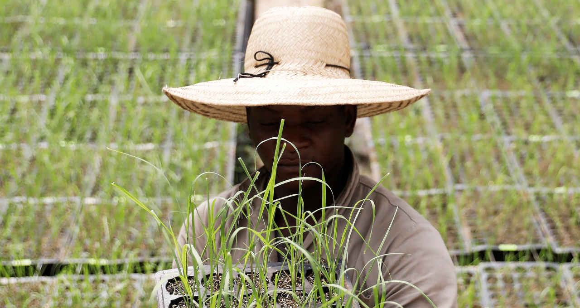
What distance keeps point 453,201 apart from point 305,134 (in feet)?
5.05

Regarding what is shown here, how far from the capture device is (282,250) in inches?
42.3

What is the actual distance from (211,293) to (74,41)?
9.69ft

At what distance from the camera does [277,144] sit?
2.23 feet

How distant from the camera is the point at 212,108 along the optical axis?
1.27 metres

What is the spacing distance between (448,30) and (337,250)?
2.94m

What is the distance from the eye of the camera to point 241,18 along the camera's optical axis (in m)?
3.67

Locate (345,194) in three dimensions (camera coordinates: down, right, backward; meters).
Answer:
(0.08, 0.11, -1.08)

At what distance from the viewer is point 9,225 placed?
2213 millimetres

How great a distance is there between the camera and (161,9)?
3.75 metres

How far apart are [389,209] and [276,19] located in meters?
0.46

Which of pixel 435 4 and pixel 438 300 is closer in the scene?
pixel 438 300

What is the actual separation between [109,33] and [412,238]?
2822 millimetres

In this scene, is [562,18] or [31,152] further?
[562,18]

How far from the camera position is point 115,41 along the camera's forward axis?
337 cm

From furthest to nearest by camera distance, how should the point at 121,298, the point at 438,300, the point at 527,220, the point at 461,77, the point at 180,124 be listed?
1. the point at 461,77
2. the point at 180,124
3. the point at 527,220
4. the point at 121,298
5. the point at 438,300

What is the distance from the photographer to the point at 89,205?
7.73 feet

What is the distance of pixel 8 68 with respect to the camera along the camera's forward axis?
122 inches

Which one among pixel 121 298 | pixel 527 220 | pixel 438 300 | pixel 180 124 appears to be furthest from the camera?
pixel 180 124

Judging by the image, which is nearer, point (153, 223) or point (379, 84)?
point (379, 84)

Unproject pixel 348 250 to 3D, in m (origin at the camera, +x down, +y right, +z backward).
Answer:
(0.18, 0.11, -1.03)

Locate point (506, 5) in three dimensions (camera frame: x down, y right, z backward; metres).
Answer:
(-1.06, 1.55, -3.86)

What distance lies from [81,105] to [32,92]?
419mm
